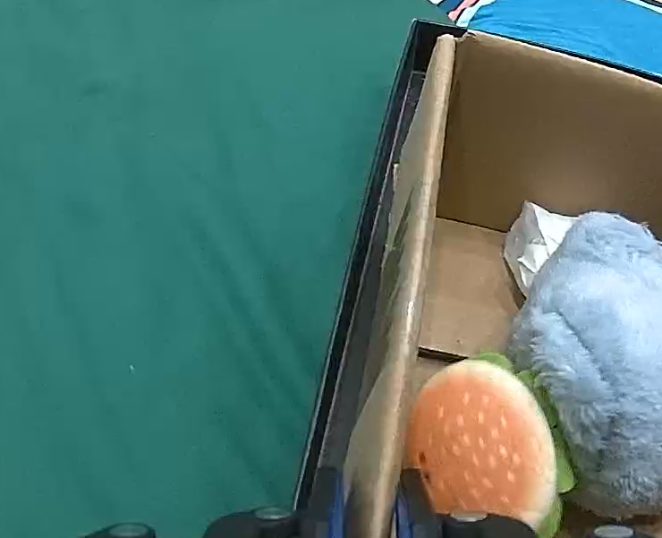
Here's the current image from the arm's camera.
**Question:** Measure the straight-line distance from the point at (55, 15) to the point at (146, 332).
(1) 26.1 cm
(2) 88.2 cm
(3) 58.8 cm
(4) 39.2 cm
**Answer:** 1

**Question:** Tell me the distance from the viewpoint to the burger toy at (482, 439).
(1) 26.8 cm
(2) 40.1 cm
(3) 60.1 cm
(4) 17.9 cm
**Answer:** 4

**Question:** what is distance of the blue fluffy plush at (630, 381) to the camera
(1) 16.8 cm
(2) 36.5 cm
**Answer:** 1

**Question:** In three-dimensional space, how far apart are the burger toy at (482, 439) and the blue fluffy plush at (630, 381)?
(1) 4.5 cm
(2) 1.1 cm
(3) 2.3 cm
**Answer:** 1

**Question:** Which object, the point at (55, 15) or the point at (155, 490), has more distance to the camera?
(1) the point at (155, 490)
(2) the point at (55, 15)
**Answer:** 2

